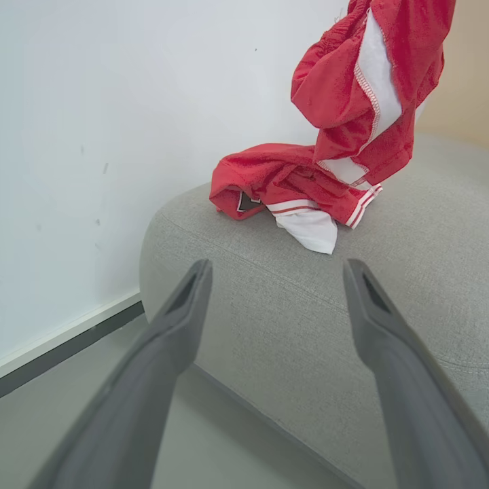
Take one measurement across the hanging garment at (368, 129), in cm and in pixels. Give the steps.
Real span: about 15.6 cm
Opposite edges: (294, 72), (408, 161)
Span in pixels = sqrt((408 - 294)^2 + (161 - 72)^2) = 145 px
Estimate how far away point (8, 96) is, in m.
0.40
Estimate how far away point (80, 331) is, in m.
0.60
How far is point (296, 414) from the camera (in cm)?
42.1
